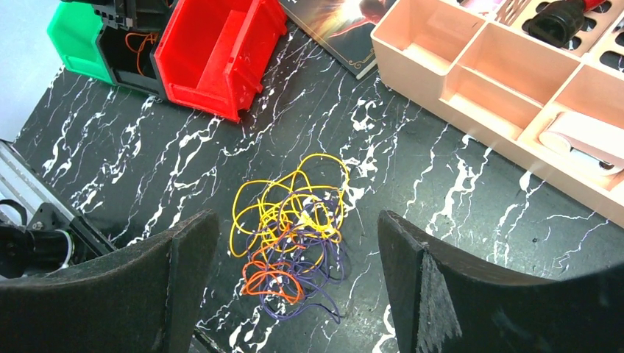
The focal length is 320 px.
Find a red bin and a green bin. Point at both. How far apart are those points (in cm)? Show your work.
Red bin: pixel (221, 33), depth ≈ 47.6 cm
Green bin: pixel (74, 27), depth ≈ 51.5 cm
Difference in the image plane ≈ 25.4 cm
Depth difference = 51.5 − 47.6 = 3.9 cm
Straight-line distance = √(difference in the image plane² + depth difference²) = √(25.4² + 3.9²) = 25.7 cm
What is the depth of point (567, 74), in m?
0.260
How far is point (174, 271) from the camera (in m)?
0.101
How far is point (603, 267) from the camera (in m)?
0.282
